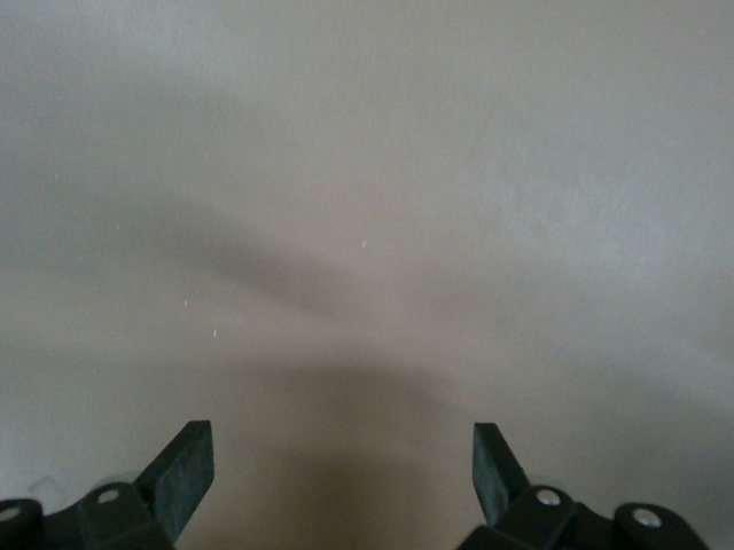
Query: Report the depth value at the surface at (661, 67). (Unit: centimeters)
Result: 24.4 cm.
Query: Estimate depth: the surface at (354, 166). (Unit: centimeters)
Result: 25.5 cm.
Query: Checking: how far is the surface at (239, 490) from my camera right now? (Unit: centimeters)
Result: 31.2 cm.
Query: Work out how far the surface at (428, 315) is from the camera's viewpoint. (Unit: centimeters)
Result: 28.0 cm.
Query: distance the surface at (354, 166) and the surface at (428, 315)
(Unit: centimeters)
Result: 10.2 cm.
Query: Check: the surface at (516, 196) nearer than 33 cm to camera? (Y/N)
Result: Y.
